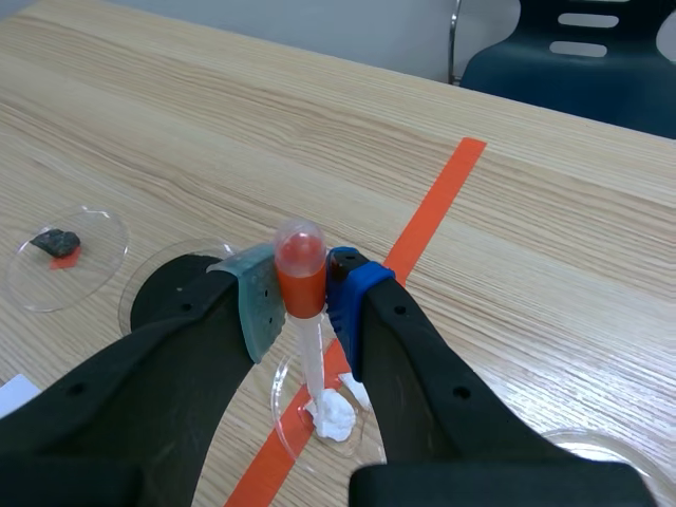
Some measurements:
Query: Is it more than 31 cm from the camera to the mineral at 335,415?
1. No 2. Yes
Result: 1
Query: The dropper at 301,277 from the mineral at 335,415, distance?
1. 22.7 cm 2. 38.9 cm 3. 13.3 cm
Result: 3
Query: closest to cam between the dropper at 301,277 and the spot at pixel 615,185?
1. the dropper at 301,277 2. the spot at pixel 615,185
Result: 1
